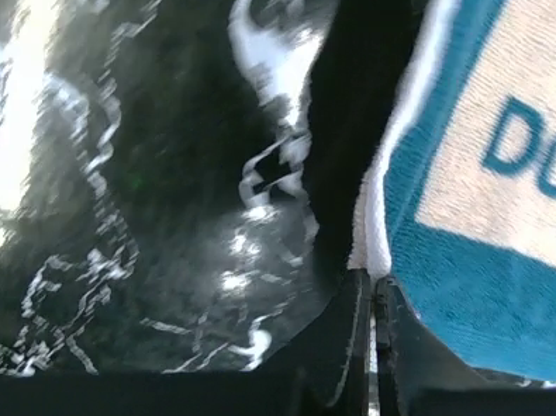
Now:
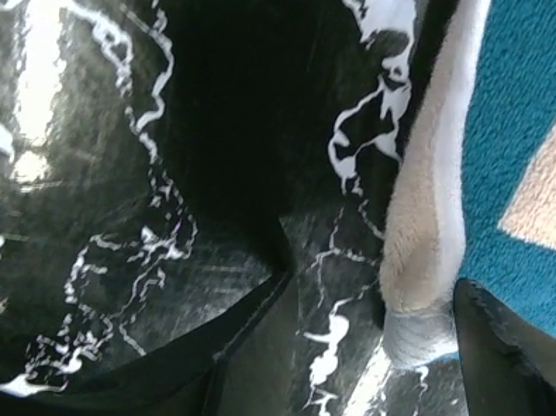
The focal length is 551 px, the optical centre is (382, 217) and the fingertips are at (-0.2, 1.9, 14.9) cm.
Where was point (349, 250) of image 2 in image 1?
[265, 272]
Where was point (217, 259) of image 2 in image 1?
[154, 278]
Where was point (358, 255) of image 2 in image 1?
[274, 276]
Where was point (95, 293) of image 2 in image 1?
[49, 306]
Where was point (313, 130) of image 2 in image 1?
[229, 171]
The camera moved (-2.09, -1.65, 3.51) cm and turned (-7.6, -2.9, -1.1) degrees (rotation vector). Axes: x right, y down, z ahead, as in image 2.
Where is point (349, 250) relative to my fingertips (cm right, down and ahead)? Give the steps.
Match in image 1: (265, 272)
Lens distortion: small
Without the rotation = (265, 272) rotated by (7.6, 2.9, 1.1) degrees = (294, 197)
Shift in x = 294 - 349 = -55 px
Pixels from centre = 294 - 382 = -88 px
Depth = (focal length · move right - pixels from centre · move ahead) / shift = (551 · (-2.09) - (-88) · 3.51) / (-55) = (-1151.59 - (-308.88)) / (-55) = -842.71 / (-55) = 15.3 cm
Right of the camera = (x - centre x) · depth / focal length = (349 - 382) · 15.3 / 551 = -0.9 cm
Down from the camera = (y - centre y) · depth / focal length = (250 - 217) · 15.3 / 551 = 0.9 cm
Offset = (right, down, depth) - fingertips = (-0.9, 0.9, 15.3) - (-0.2, 1.9, 14.9) = (-0.7, -1.0, 0.4) cm
Between the fingers? maybe
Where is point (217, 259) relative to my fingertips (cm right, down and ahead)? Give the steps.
Match in image 1: (154, 278)
Lens distortion: small
Without the rotation = (154, 278) rotated by (7.6, 2.9, 1.1) degrees = (187, 200)
Shift in y = 200 - 259 = -59 px
Pixels from centre = 200 - 217 = -17 px
Depth = (focal length · move down - pixels from centre · move ahead) / shift = (551 · (-1.65) - (-17) · 3.51) / (-59) = (-909.15 - (-59.67)) / (-59) = -849.48 / (-59) = 14.4 cm
Right of the camera = (x - centre x) · depth / focal length = (217 - 382) · 14.4 / 551 = -4.3 cm
Down from the camera = (y - centre y) · depth / focal length = (259 - 217) · 14.4 / 551 = 1.1 cm
Offset = (right, down, depth) - fingertips = (-4.3, 1.1, 14.4) - (-0.2, 1.9, 14.9) = (-4.1, -0.8, -0.5) cm
Between the fingers? maybe
